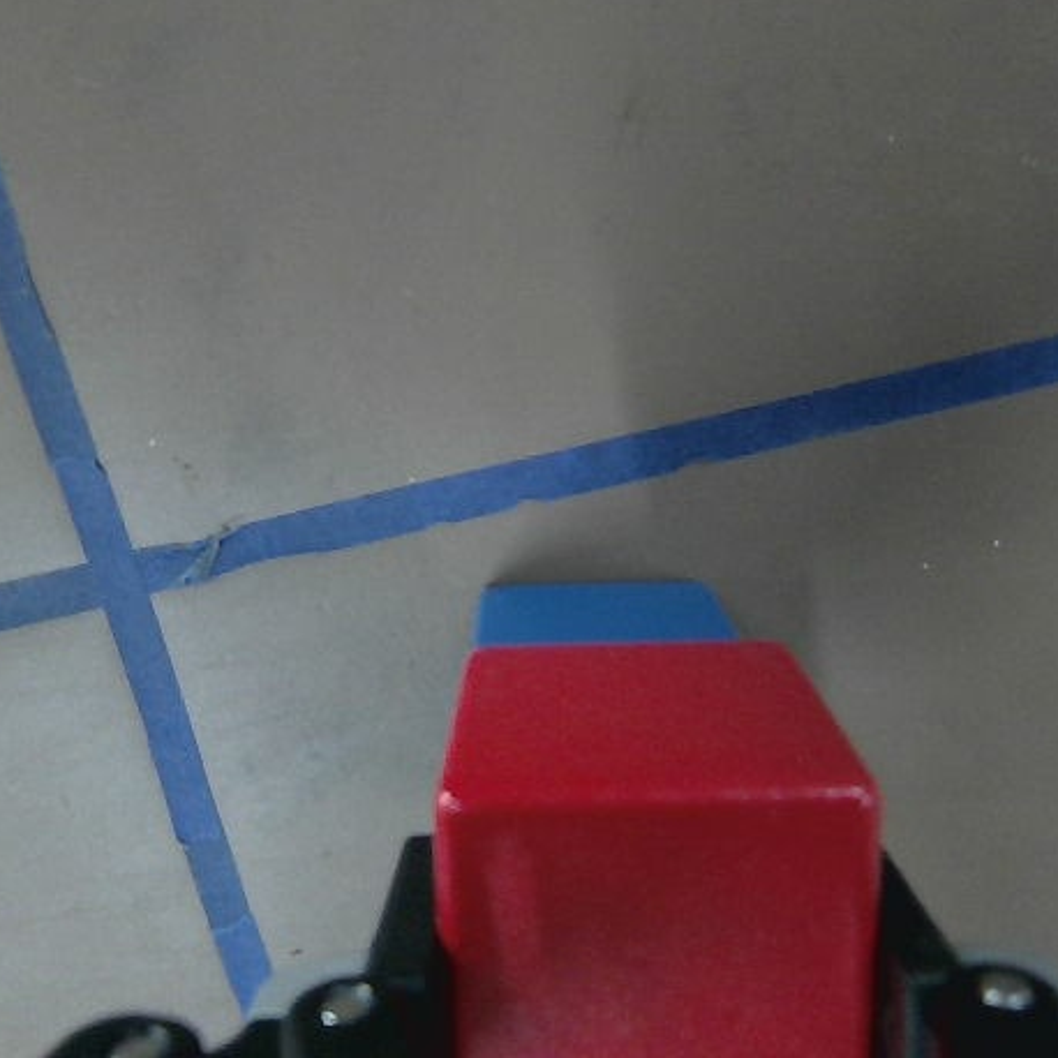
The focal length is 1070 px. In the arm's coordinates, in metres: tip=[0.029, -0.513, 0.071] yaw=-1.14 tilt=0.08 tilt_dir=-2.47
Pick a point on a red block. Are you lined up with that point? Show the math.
Red block: at (661, 862)
Where the gripper would land: (609, 713)
Error right in the picture ≈ -0.002 m
Error up in the picture ≈ 0.027 m (measured parallel to the ground, though from here the point appears below the landing spot)
Picture right, in the arm's axes = (cos(yaw), sin(yaw)) = (cos(-1.14), sin(-1.14)) = (0.418, -0.909)
Picture up, in the arm's axes = (-sin(yaw), cos(yaw)) = (0.909, 0.418)
Move = error right × picture right + error up × picture up = -0.002 × (0.418, -0.909) + 0.027 × (0.909, 0.418) = (0.024, 0.013) m
New position = tip + move = (0.029, -0.513) + (0.024, 0.013) = (0.053, -0.500) m
Distance to move = √(0.024² + 0.013²) = 0.027 m
Lined up (within 0.02 m)? 0.027 ≥ 0.02, so no
